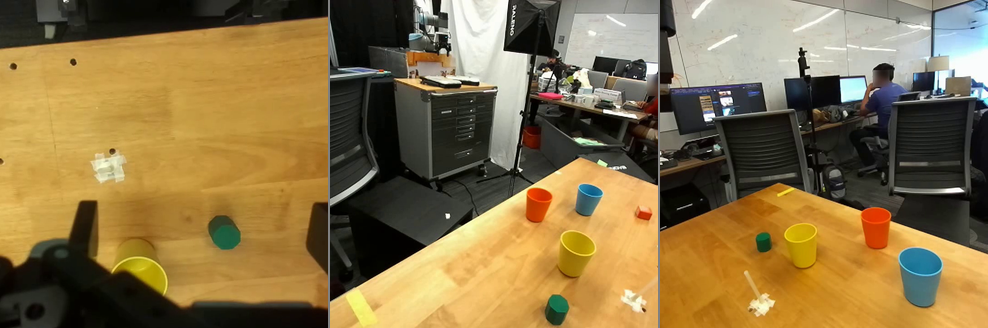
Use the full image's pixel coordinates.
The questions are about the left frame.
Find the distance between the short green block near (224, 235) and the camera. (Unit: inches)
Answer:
21.6 inches.
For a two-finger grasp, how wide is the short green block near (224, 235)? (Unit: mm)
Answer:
40 millimetres.
